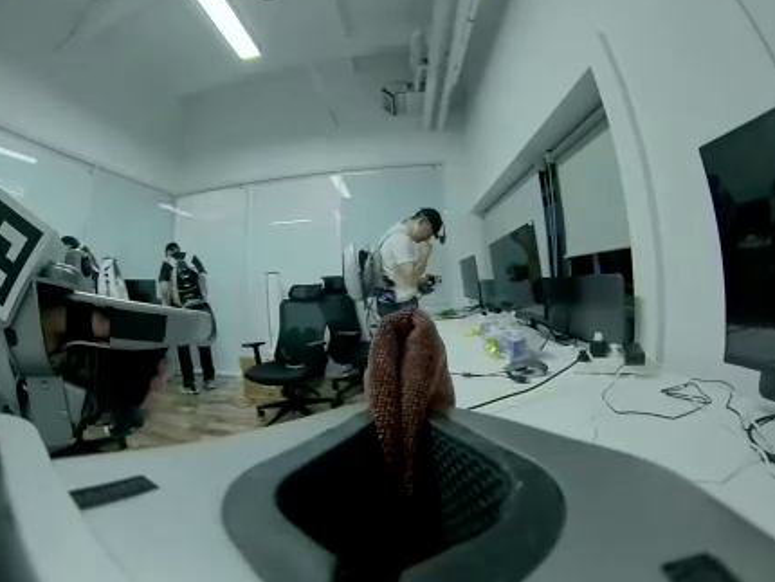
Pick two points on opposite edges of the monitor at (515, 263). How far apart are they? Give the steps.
Actual size ≈ 32.2 cm
Endpoints: (512, 231), (520, 304)
Size in pixels = √((520 - 512)² + (304 - 231)²) = 73 px
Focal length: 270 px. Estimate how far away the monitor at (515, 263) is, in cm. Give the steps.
Distance = focal length · actual size / size in pixels = 270 · 32.2 / 73 = 119.1 cm
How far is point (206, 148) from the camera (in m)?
2.924
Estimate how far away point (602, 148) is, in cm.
102.0
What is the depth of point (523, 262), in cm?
103.9
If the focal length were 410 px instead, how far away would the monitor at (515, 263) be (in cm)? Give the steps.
Distance = focal length · actual size / size in pixels = 410 · 32.2 / 73 = 180.8 cm
